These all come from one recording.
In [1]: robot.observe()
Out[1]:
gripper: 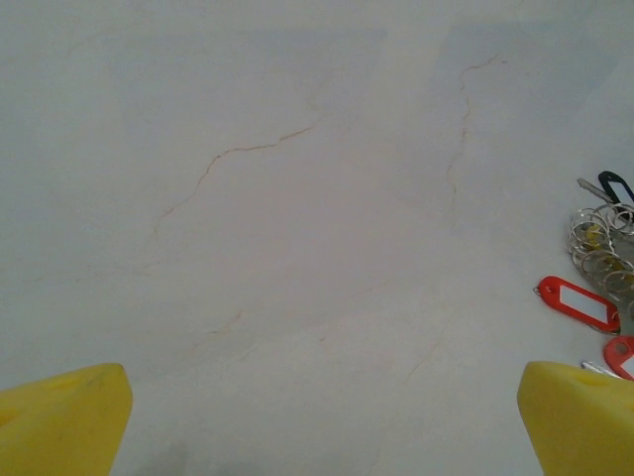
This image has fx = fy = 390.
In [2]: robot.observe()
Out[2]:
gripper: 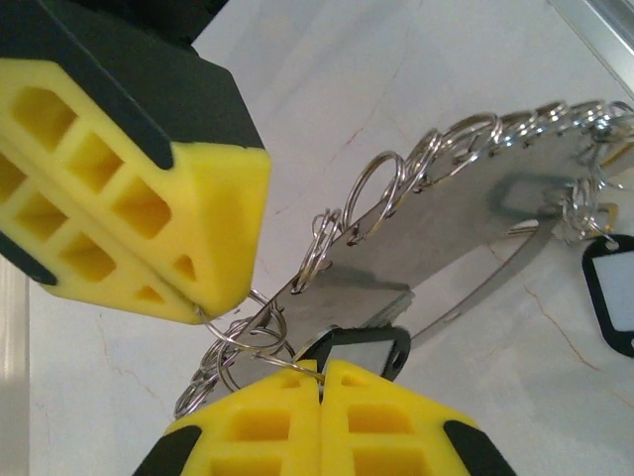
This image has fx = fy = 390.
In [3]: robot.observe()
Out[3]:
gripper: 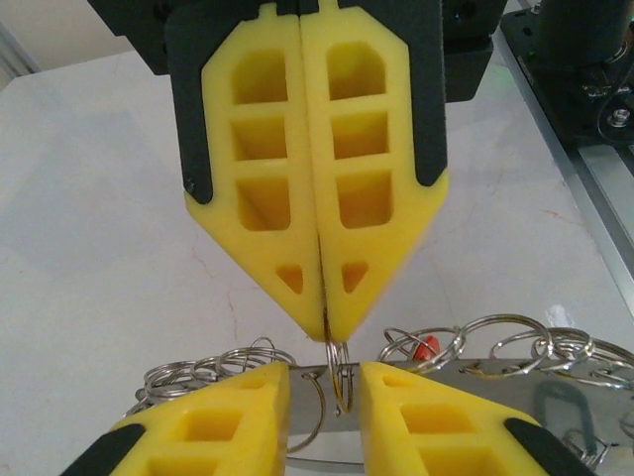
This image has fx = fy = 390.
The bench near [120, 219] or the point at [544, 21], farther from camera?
bench near [120, 219]
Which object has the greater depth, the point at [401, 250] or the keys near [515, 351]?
keys near [515, 351]
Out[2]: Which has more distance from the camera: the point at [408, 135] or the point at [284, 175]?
point at [284, 175]
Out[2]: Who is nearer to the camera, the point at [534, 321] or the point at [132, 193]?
point at [132, 193]
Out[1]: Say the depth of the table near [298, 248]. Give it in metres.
0.216
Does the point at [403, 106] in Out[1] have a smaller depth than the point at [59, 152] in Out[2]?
no
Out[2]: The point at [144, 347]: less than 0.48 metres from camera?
yes
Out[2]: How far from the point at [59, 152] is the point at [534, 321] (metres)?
0.181
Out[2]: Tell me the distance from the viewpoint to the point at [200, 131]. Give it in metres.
0.080
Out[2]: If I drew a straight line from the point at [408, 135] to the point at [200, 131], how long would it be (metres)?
0.165
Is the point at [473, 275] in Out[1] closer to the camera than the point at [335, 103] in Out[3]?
no
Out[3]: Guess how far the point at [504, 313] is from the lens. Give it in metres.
0.204
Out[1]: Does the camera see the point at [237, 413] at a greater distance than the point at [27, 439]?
yes
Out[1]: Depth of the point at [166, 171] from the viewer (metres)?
0.228
